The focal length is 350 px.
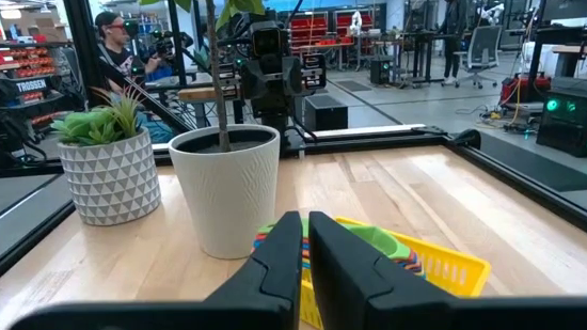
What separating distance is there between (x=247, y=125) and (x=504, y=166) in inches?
17.50

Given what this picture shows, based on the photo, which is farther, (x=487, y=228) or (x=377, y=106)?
(x=377, y=106)

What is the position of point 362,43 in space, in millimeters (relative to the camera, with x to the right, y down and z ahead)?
(1135, -2018, 5836)

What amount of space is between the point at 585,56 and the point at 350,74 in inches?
138.84

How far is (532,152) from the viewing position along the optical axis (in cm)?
327.1

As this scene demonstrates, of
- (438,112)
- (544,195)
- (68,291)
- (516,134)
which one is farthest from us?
(438,112)

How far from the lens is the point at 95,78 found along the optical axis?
0.670m

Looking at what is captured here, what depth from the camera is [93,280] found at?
384 mm

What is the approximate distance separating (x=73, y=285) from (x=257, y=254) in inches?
15.86

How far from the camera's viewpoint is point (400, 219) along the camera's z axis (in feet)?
1.599

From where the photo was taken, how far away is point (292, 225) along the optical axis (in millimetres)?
95

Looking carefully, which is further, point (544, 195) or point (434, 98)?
point (434, 98)

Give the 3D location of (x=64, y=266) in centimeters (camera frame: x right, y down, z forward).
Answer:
(-28.4, 12.6, 41.3)

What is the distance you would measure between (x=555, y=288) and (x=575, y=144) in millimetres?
3661

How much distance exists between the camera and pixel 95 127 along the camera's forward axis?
1.572 ft

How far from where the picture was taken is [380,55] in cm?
592.1

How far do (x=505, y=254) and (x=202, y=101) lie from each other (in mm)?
1759

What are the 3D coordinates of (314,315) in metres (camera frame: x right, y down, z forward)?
(0.018, 0.132, 0.303)

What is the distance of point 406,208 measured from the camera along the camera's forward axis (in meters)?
0.517

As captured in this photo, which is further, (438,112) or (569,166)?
(438,112)

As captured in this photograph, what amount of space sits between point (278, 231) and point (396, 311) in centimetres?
4.2

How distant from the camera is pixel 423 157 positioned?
714mm

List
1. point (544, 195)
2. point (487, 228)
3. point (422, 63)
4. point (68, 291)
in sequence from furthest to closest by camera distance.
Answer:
point (422, 63)
point (544, 195)
point (487, 228)
point (68, 291)
